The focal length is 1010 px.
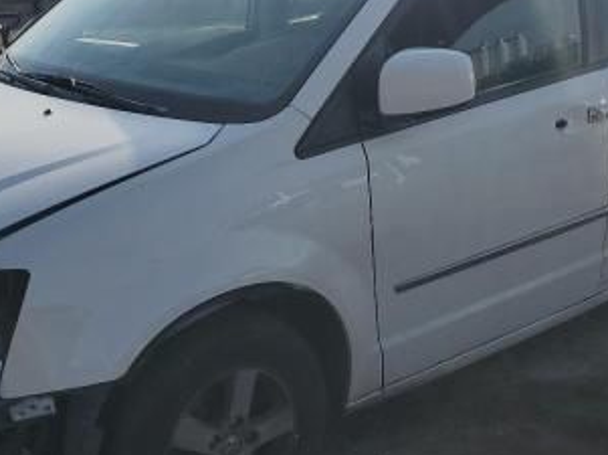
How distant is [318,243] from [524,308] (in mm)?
1078

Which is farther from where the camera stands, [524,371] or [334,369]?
[524,371]

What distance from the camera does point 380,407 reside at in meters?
3.85

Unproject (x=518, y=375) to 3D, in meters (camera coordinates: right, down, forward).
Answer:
(0.87, 0.60, 4.10)

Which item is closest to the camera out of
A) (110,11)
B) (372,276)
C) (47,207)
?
(47,207)

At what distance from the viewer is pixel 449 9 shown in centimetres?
322

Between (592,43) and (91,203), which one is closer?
(91,203)

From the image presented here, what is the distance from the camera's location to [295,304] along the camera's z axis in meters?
2.99

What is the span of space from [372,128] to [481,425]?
4.37 feet

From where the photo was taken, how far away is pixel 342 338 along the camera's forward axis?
3100mm

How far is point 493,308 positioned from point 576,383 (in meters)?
0.73

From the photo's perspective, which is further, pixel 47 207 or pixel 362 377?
pixel 362 377

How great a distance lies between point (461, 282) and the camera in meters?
3.35

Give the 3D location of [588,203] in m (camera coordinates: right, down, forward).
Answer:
(1.04, -0.09, 3.69)

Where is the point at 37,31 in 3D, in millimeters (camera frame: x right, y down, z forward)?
(-1026, -754, 3876)

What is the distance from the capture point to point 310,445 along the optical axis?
10.3ft

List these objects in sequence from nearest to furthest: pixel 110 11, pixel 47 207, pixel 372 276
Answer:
pixel 47 207, pixel 372 276, pixel 110 11

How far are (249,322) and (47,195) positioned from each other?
67 cm

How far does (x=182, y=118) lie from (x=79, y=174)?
403mm

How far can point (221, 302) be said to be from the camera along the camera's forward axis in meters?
2.74

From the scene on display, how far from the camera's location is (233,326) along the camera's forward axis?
2.82 metres

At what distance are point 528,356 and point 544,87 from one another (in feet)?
4.30

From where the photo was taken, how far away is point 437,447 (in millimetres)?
3566
